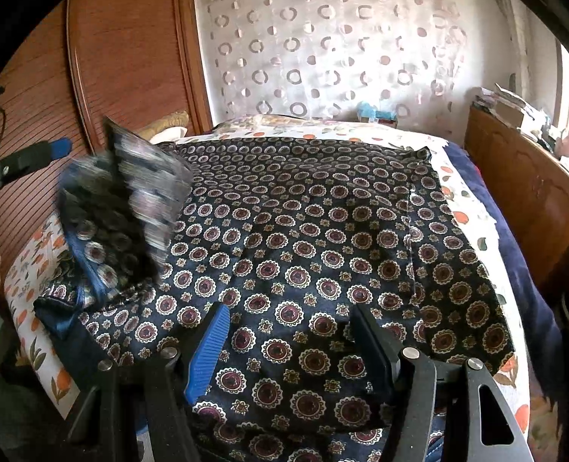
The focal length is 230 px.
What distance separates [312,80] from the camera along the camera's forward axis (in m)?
1.661

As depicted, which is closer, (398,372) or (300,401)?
(398,372)

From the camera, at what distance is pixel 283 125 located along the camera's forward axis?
1.224m

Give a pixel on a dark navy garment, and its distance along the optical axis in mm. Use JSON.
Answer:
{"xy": [310, 235], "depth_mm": 198}

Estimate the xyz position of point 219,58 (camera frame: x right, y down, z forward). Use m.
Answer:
(-0.579, -1.554, 1.679)

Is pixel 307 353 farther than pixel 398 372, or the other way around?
pixel 307 353

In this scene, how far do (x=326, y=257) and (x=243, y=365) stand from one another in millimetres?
102

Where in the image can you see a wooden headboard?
(101,64)

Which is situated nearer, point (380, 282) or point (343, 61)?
point (380, 282)

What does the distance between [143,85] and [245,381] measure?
1139 millimetres

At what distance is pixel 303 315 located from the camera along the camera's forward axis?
151 millimetres

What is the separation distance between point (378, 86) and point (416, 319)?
6.508ft

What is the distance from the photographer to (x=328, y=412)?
0.336 ft

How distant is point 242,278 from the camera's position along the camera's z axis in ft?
0.572

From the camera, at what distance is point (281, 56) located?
1.577 m

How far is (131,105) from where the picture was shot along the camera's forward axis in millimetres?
737

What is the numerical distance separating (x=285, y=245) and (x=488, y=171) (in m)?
1.850

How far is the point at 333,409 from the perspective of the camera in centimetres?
10.3

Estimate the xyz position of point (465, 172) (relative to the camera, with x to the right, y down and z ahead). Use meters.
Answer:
(0.774, -0.270, 0.794)
